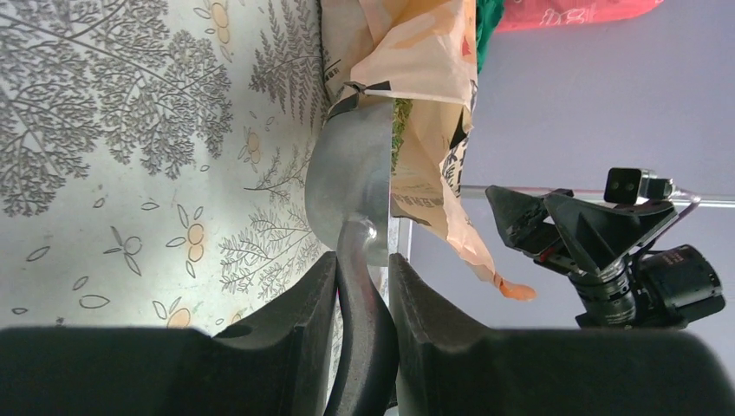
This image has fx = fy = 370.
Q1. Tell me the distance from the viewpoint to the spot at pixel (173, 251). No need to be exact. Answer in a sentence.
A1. Along the camera's viewing axis, the spot at pixel (173, 251) is 15 cm out.

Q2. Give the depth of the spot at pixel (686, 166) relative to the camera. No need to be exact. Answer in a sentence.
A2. The spot at pixel (686, 166) is at a depth of 65 cm.

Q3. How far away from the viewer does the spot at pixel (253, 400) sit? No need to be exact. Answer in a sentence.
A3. From the lens, the spot at pixel (253, 400) is about 5 cm away.

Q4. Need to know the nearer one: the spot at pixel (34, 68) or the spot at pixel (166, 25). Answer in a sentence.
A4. Weighing the spot at pixel (34, 68) against the spot at pixel (166, 25) for camera distance, the nearer is the spot at pixel (34, 68).

